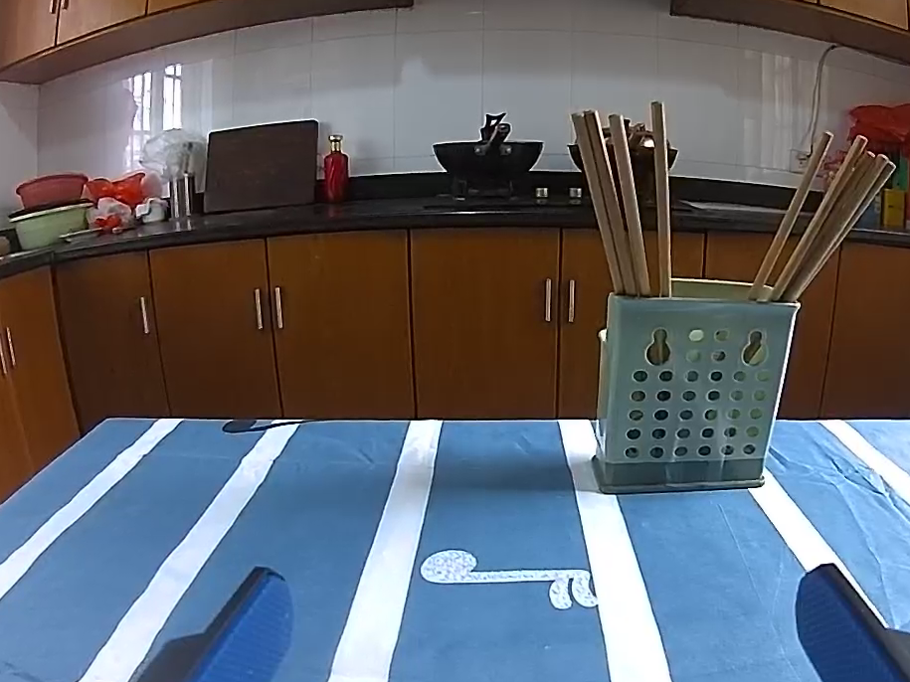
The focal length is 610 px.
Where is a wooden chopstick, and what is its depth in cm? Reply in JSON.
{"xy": [579, 121], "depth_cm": 30.1}
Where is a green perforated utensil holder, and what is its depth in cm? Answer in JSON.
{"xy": [695, 364], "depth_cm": 40.1}
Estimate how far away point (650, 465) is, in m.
0.432
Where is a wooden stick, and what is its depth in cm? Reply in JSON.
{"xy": [635, 225], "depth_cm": 34.4}
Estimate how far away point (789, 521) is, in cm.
39.8
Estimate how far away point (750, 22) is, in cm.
176.4
